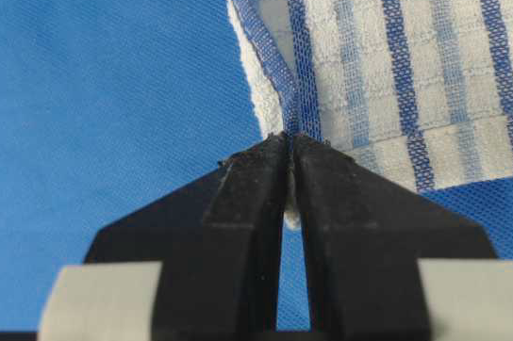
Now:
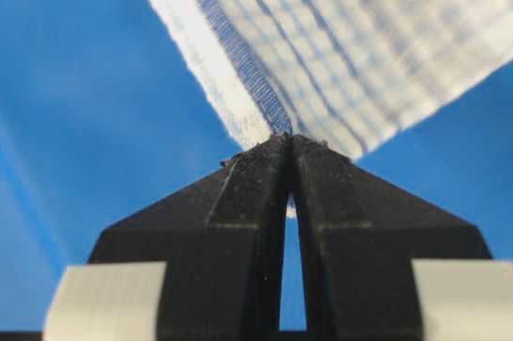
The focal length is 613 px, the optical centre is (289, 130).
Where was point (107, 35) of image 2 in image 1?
out of view
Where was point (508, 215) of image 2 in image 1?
out of view
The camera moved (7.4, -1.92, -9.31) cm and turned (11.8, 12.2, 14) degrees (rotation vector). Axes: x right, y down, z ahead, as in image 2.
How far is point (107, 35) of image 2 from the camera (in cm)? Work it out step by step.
In image 1: out of view, so can't triangulate
Estimated depth ~ 29.5 cm
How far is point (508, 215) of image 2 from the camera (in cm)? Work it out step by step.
In image 1: out of view, so can't triangulate
Estimated depth ~ 26.1 cm
